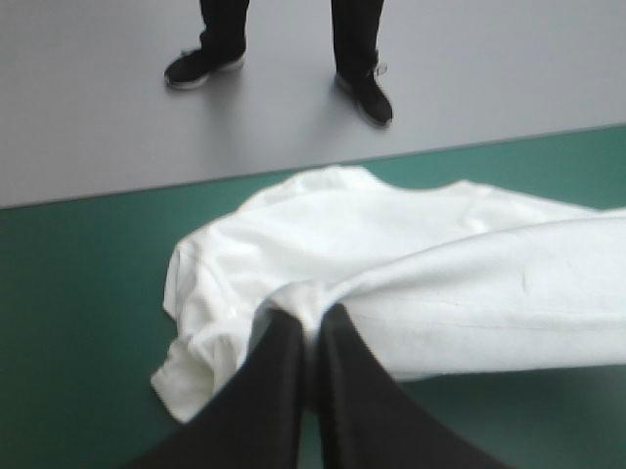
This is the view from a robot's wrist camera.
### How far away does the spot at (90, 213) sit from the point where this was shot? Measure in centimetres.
Roughly 42.4 cm.

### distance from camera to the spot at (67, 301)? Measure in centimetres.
Roughly 38.4 cm.

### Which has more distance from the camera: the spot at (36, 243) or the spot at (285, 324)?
The spot at (36, 243).

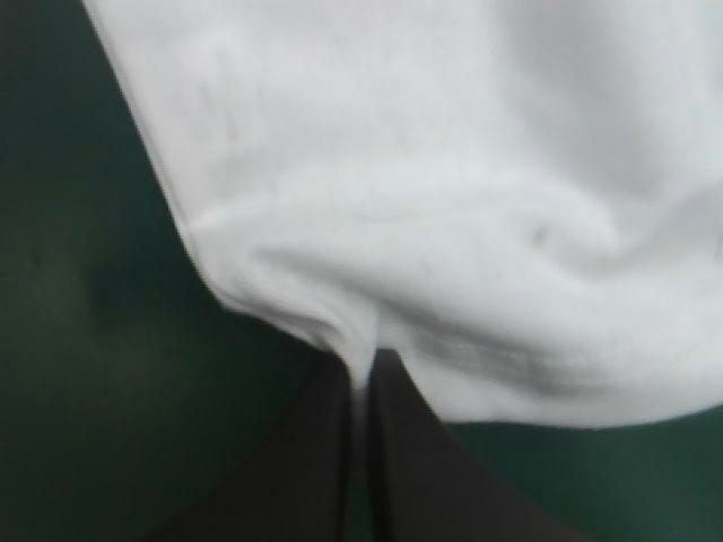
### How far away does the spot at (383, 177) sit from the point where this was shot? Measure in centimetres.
Roughly 12.2 cm.

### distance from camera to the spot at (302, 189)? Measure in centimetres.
Roughly 12.0 cm.

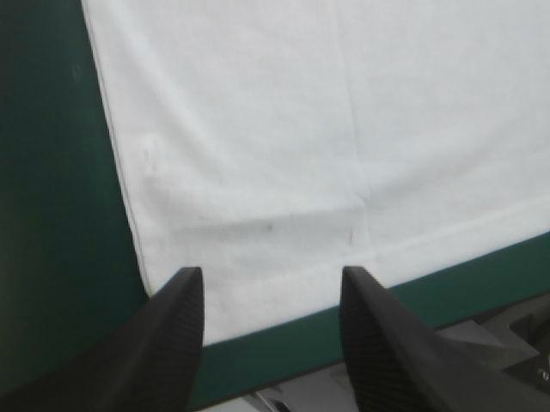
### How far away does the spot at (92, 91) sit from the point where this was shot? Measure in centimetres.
Roughly 20.3 cm.

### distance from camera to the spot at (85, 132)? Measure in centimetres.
Roughly 20.2 cm.

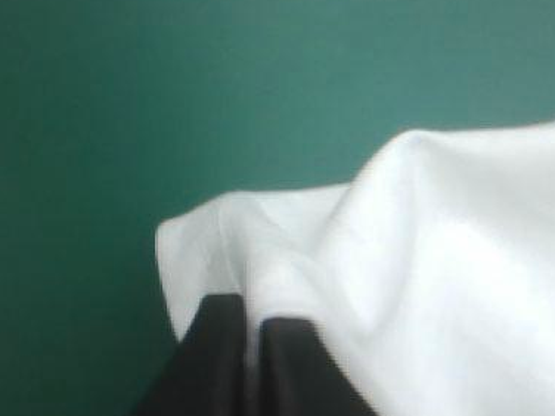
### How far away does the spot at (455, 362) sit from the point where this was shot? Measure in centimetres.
Roughly 17.7 cm.

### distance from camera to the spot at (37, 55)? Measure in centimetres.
Roughly 22.8 cm.

